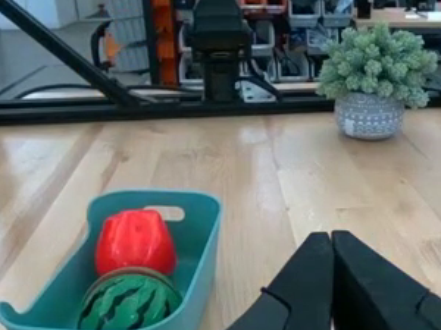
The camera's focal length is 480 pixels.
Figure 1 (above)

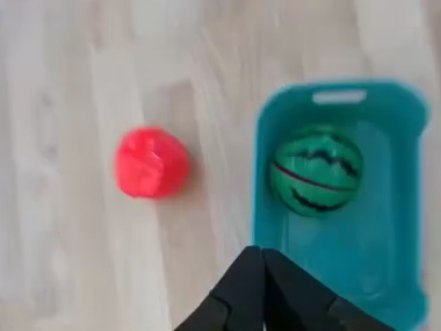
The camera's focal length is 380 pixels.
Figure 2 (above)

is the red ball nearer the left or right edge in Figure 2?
left
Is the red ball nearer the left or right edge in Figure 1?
left
